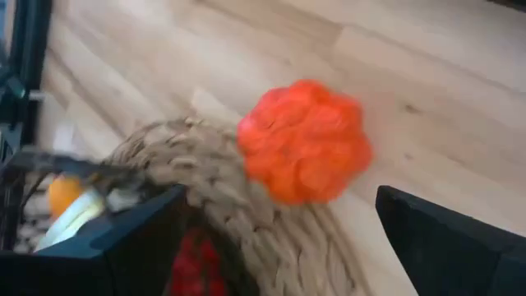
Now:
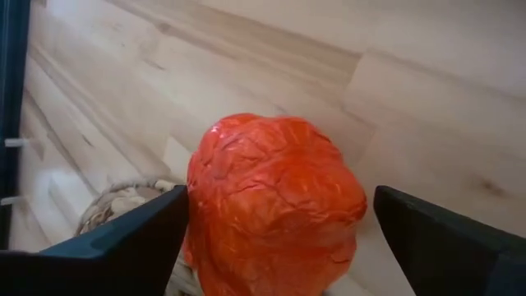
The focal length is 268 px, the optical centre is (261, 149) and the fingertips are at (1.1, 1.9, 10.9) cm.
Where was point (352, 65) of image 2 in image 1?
[336, 32]
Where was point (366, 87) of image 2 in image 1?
[346, 49]
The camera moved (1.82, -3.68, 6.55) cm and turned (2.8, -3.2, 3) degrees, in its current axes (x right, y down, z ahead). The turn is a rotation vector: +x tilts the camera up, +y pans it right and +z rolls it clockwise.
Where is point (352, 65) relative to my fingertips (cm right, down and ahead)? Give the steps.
In image 1: (336, 32)
Lens distortion: small
Without the rotation = (336, 32) rotated by (-2.8, 3.2, -3) degrees = (345, 41)
Shift in y = 41 − 65 = -24 px
Pixels from centre = 41 − 149 = -108 px
Depth = (focal length × move down − pixels from centre × move ahead) / shift = (268 × (-3.68) − (-108) × 6.55) / (-24) = (-986.24 − (-707.4)) / (-24) = -278.84 / (-24) = 11.6 cm
Right of the camera = (x − centre x) × depth / focal length = (352 − 261) × 11.6 / 268 = 3.9 cm
Down from the camera = (y − centre y) × depth / focal length = (65 − 149) × 11.6 / 268 = -3.6 cm
Offset = (right, down, depth) − fingertips = (3.9, -3.6, 11.6) − (1.1, 1.9, 10.9) = (2.8, -5.5, 0.7) cm
Between the fingers? no
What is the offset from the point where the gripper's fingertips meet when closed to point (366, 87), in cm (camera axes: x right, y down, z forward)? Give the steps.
In image 1: (346, 49)
Lens distortion: small
Without the rotation = (346, 49) rotated by (-2.8, 3.2, -3) degrees = (356, 57)
Shift in y = 57 − 87 = -30 px
Pixels from centre = 57 − 149 = -92 px
Depth = (focal length × move down − pixels from centre × move ahead) / shift = (268 × (-3.68) − (-92) × 6.55) / (-30) = (-986.24 − (-602.6)) / (-30) = -383.64 / (-30) = 12.8 cm
Right of the camera = (x − centre x) × depth / focal length = (366 − 261) × 12.8 / 268 = 5.0 cm
Down from the camera = (y − centre y) × depth / focal length = (87 − 149) × 12.8 / 268 = -3.0 cm
Offset = (right, down, depth) − fingertips = (5.0, -3.0, 12.8) − (1.1, 1.9, 10.9) = (3.9, -4.9, 1.9) cm
Between the fingers? no
